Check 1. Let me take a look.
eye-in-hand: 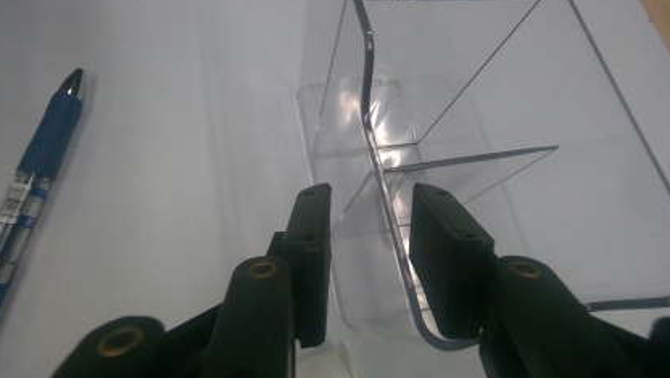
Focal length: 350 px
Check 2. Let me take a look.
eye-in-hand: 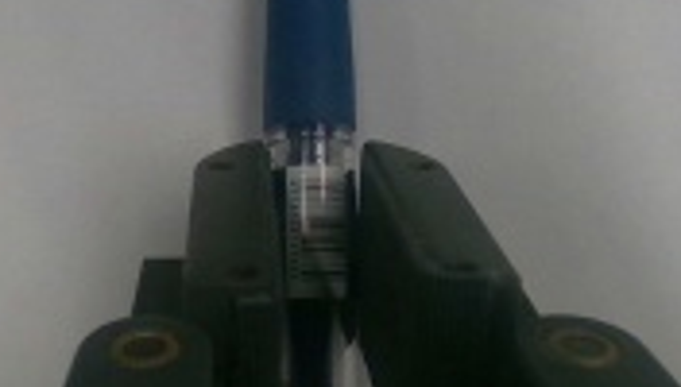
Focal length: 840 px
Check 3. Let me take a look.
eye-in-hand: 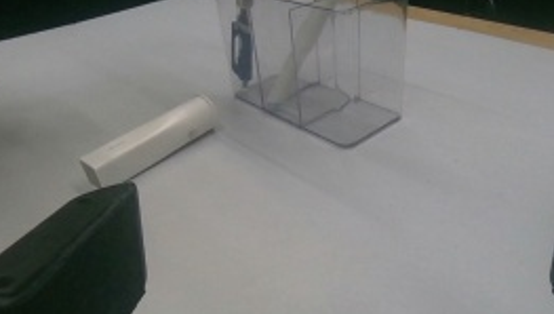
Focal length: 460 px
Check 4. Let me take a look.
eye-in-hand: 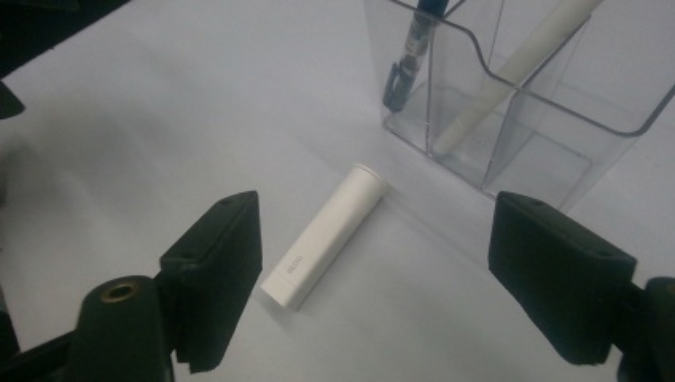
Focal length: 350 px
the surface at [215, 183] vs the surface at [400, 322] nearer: the surface at [400, 322]
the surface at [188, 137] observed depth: 27.6 cm
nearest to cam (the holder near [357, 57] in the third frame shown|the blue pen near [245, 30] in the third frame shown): the holder
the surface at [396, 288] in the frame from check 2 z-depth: 7.6 cm
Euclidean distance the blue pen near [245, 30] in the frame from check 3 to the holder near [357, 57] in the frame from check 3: 9.0 cm
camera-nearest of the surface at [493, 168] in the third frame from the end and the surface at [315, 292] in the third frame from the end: the surface at [315, 292] in the third frame from the end
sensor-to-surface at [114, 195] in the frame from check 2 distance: 11.0 cm
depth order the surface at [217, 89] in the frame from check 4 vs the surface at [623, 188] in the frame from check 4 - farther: the surface at [217, 89] in the frame from check 4
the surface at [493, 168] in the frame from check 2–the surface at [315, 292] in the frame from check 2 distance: 4.2 cm
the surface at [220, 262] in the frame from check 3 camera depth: 21.7 cm
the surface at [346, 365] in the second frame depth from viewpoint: 9.1 cm
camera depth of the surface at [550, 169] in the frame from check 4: 15.3 cm
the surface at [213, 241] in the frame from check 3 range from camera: 22.9 cm
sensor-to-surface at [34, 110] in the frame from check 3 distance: 38.6 cm
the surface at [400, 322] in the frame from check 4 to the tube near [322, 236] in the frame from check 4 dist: 6.1 cm
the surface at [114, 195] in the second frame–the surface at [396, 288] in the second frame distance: 5.0 cm
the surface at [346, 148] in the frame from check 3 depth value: 28.8 cm
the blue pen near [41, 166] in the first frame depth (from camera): 14.4 cm
